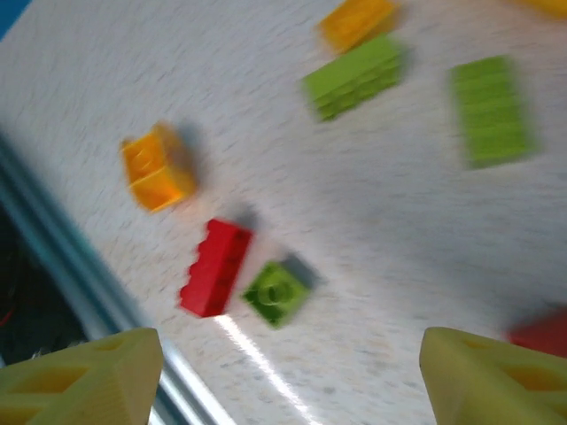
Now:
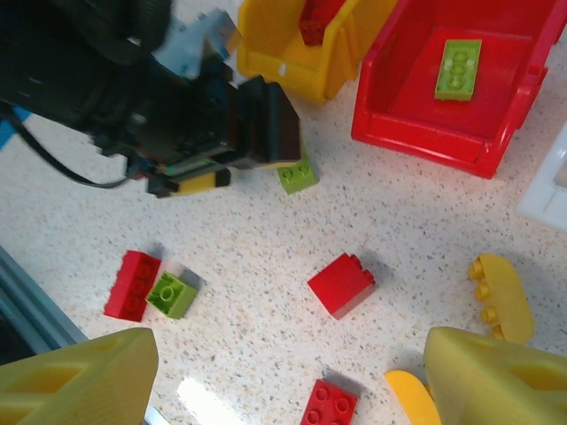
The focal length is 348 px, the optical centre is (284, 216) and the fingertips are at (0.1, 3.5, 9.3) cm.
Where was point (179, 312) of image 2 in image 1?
[285, 319]
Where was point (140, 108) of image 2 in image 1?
out of view
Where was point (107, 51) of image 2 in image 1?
out of view
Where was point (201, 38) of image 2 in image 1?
out of view
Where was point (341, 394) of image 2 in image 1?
out of view
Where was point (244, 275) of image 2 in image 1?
[387, 283]
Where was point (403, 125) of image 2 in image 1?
out of view
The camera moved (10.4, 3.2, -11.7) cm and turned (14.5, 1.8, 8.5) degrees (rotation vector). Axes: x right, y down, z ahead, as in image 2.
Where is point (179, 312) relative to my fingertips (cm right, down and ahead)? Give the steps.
Same point in image 1: (285, 319)
Lens distortion: small
Corrected for the turn = (285, 319) rotated by (-14.5, -1.8, -8.5) degrees = (298, 424)
Shift in x = 298 − 179 = 119 px
Pixels from centre = 298 − 284 = 14 px
Depth = (focal length × move right − pixels from centre × move ahead) ÷ shift = (348 × 10.4 − 14 × (-11.7)) ÷ 119 = (3619.2 − (-163.8)) ÷ 119 = 3783 ÷ 119 = 31.8 cm
Right of the camera ≈ -9.7 cm
Down from the camera ≈ 8.9 cm
Offset = (right, down, depth) − fingertips = (-9.7, 8.9, 31.8) − (0.1, 3.5, 9.3) = (-9.8, 5.4, 22.5) cm
If I closed now, would that point be between the fingertips? no
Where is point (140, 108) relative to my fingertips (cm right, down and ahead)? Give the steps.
Same point in image 1: out of view, so can't triangulate
Depth ≈ 18.2 cm
Right of the camera = (x − centre x) × depth ÷ focal length = (140 − 284) × 18.2 ÷ 348 = -7.5 cm
Down from the camera = (y − centre y) × depth ÷ focal length = (108 − 216) × 18.2 ÷ 348 = -5.6 cm
Offset = (right, down, depth) − fingertips = (-7.5, -5.6, 18.2) − (0.1, 3.5, 9.3) = (-7.6, -9.1, 8.9) cm
If I closed now, would that point be between the fingertips? no
